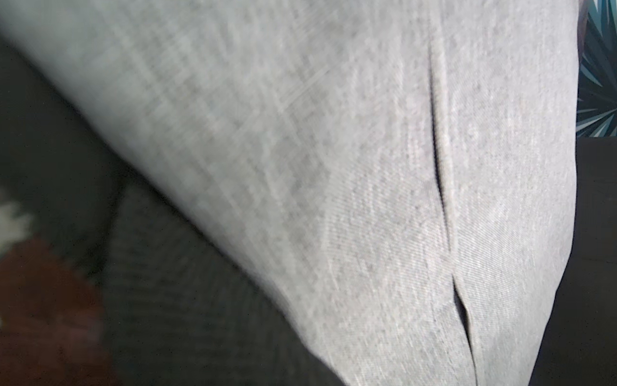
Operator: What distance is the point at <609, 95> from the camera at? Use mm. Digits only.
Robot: 448
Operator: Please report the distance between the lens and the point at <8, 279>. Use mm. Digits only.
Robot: 64
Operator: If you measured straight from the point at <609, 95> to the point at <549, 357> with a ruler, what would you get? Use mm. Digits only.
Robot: 335
